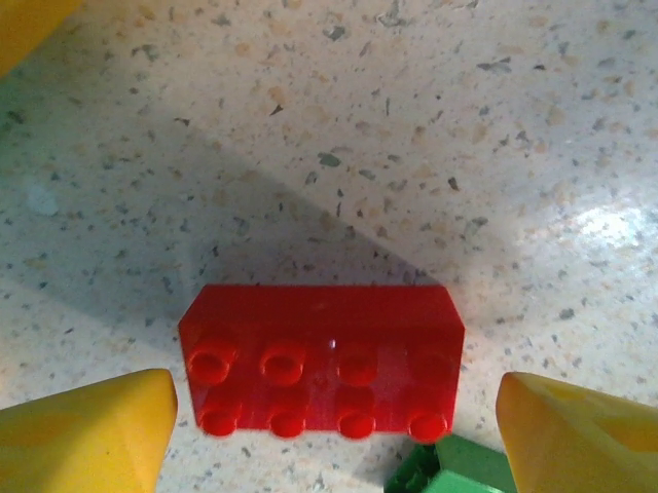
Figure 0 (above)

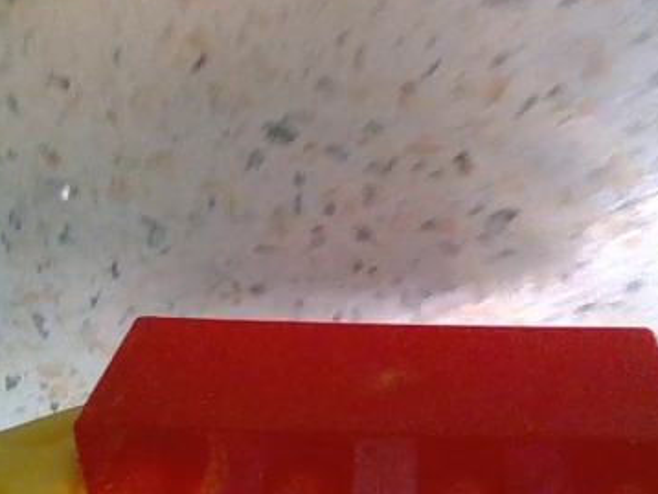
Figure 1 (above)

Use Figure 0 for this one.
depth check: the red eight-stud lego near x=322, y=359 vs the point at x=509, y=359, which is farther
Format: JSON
{"estimate": "point at x=509, y=359"}

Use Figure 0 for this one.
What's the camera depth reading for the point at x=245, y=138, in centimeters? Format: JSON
{"estimate_cm": 9.1}

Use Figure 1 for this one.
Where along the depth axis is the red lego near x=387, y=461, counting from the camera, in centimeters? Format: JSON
{"estimate_cm": 7.6}

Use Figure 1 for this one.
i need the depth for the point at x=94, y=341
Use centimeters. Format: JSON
{"estimate_cm": 12.9}

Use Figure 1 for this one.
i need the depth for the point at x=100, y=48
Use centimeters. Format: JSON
{"estimate_cm": 10.8}

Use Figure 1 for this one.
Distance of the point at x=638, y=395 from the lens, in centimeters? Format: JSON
{"estimate_cm": 7.8}

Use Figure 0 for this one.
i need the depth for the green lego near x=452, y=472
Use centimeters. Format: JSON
{"estimate_cm": 10.8}

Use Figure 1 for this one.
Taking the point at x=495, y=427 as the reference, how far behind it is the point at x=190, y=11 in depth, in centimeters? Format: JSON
{"estimate_cm": 3.0}

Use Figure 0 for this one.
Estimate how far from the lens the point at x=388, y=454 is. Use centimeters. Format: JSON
{"estimate_cm": 12.6}

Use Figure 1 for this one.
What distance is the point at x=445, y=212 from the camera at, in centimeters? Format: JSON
{"estimate_cm": 11.6}

